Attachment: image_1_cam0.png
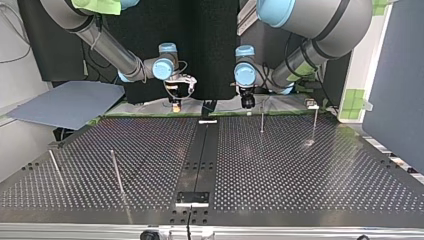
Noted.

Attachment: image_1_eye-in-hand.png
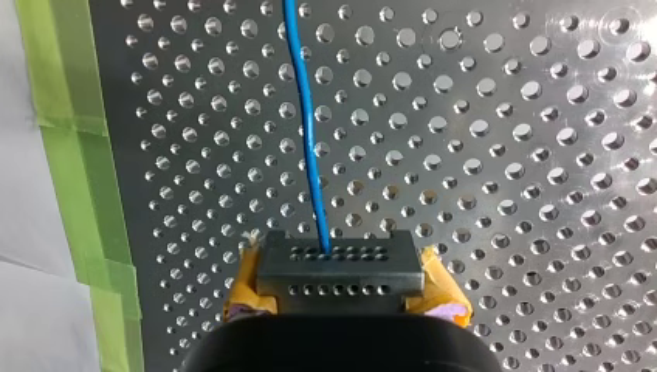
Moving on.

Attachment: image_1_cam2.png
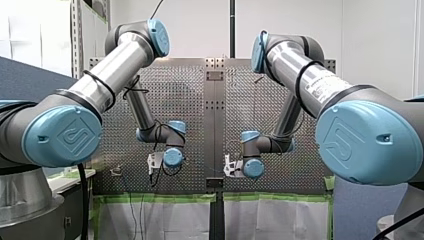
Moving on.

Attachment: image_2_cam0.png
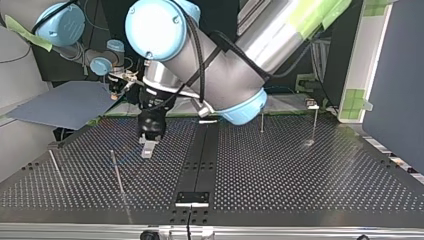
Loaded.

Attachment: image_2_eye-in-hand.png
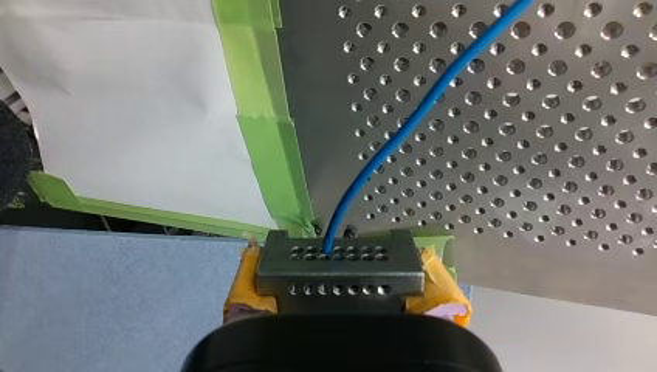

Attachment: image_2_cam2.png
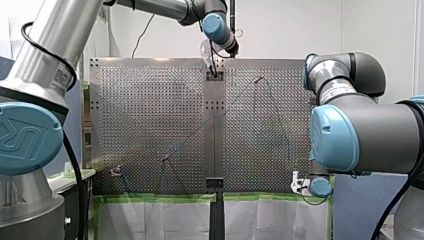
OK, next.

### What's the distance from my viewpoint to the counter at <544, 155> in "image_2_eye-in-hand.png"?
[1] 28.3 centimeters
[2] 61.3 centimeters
1

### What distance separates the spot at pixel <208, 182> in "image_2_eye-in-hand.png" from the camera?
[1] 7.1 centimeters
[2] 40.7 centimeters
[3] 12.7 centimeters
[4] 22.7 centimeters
2

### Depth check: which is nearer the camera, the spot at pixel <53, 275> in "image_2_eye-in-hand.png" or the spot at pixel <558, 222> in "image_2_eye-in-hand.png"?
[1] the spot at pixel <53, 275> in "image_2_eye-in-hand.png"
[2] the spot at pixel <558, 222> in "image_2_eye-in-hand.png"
2

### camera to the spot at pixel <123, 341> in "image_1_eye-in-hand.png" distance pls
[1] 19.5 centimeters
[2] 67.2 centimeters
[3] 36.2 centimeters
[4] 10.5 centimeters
3

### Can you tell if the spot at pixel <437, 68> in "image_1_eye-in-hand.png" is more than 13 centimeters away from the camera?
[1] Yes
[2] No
1

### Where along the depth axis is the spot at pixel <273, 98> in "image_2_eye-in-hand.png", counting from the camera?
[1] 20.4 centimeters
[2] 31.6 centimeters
2

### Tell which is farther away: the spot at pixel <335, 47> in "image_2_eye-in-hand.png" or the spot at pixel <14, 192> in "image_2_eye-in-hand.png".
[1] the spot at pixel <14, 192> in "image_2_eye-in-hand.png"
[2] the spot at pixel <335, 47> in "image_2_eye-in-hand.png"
1

